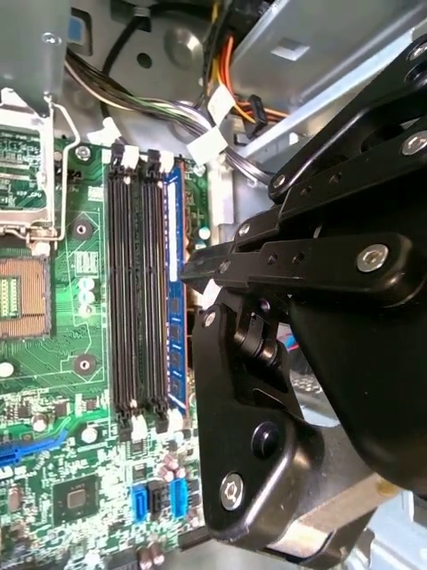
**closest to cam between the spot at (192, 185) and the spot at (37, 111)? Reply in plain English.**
Between the spot at (192, 185) and the spot at (37, 111), the one closer to the camera is the spot at (37, 111).

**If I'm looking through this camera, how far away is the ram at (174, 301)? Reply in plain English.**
The camera sees the ram at (174, 301) at a depth of 7.6 inches.

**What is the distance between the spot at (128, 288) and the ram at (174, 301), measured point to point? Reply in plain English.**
The actual distance between the spot at (128, 288) and the ram at (174, 301) is close to 1.2 inches.

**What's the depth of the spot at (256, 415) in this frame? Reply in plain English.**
The spot at (256, 415) is at a depth of 2.9 inches.

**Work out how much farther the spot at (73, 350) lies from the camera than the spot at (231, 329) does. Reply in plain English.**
Relative to the camera, the spot at (73, 350) is deeper than the spot at (231, 329) by 3.4 inches.

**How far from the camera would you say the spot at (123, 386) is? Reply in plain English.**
Seen from the camera, the spot at (123, 386) lies at a depth of 7.8 inches.

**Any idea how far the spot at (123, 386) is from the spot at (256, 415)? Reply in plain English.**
Straight-line distance, the spot at (123, 386) to the spot at (256, 415): 5.5 inches.

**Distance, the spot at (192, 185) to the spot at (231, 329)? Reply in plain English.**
The actual distance between the spot at (192, 185) and the spot at (231, 329) is close to 5.8 inches.

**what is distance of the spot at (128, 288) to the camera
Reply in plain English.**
From the lens, the spot at (128, 288) is about 8.0 inches away.

